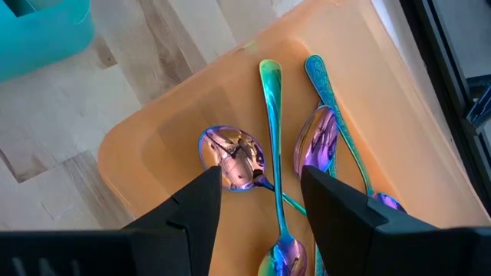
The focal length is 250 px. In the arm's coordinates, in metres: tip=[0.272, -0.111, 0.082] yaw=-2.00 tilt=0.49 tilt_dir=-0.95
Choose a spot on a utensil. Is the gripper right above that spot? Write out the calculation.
Utensil: pixel (231, 149)
Going straight down, the gripper lands at: (237, 170)
Offset right in the image ≈ -0.004 m
Offset up in the image ≈ 0.014 m
Image right, in the arm's axes = (cos(yaw), sin(yaw)) = (cos(-2.00), sin(-2.00)) = (-0.416, -0.909)
Image up, in the arm's axes = (-sin(yaw), cos(yaw)) = (0.909, -0.416)
Move = offset right × image right + offset up × image up = -0.004 × (-0.416, -0.909) + 0.014 × (0.909, -0.416) = (0.014, -0.002) m
New position = tip + move = (0.272, -0.111) + (0.014, -0.002) = (0.286, -0.113) m
Distance to move = √(0.014² + (-0.002)²) = 0.014 m
Lined up (within 0.02 m)? 0.014 < 0.02, so yes
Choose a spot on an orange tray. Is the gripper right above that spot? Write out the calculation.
Orange tray: pixel (149, 157)
Going straight down, the gripper lands at: (237, 170)
Offset right in the image ≈ -0.059 m
Offset up in the image ≈ 0.008 m
Image right, in the arm's axes = (cos(yaw), sin(yaw)) = (cos(-2.00), sin(-2.00)) = (-0.416, -0.909)
Image up, in the arm's axes = (-sin(yaw), cos(yaw)) = (0.909, -0.416)
Move = offset right × image right + offset up × image up = -0.059 × (-0.416, -0.909) + 0.008 × (0.909, -0.416) = (0.032, 0.050) m
New position = tip + move = (0.272, -0.111) + (0.032, 0.050) = (0.304, -0.061) m
Distance to move = √(0.032² + 0.050²) = 0.059 m
Lined up (within 0.02 m)? 0.059 ≥ 0.02, so no
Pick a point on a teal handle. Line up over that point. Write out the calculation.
Teal handle: pixel (316, 71)
Going straight down, the gripper lands at: (237, 170)
Offset right in the image ≈ 0.076 m
Offset up in the image ≈ 0.082 m
Image right, in the arm's axes = (cos(yaw), sin(yaw)) = (cos(-2.00), sin(-2.00)) = (-0.416, -0.909)
Image up, in the arm's axes = (-sin(yaw), cos(yaw)) = (0.909, -0.416)
Move = offset right × image right + offset up × image up = 0.076 × (-0.416, -0.909) + 0.082 × (0.909, -0.416) = (0.043, -0.103) m
New position = tip + move = (0.272, -0.111) + (0.043, -0.103) = (0.315, -0.214) m
Distance to move = √(0.043² + (-0.103)²) = 0.112 m
Lined up to begin with (within 0.02 m)? 0.112 ≥ 0.02, so no
